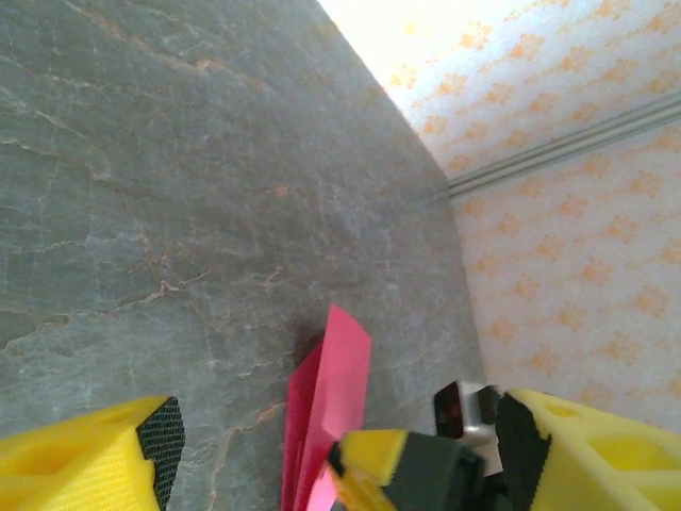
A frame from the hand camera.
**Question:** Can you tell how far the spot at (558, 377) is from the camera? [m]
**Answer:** 0.732

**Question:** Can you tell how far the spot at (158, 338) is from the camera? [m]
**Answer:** 0.222

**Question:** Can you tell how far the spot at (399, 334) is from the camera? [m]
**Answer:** 0.483

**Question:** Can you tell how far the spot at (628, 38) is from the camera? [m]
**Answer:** 0.657

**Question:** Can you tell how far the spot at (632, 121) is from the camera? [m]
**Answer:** 0.790

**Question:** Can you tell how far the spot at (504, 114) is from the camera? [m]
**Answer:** 0.792

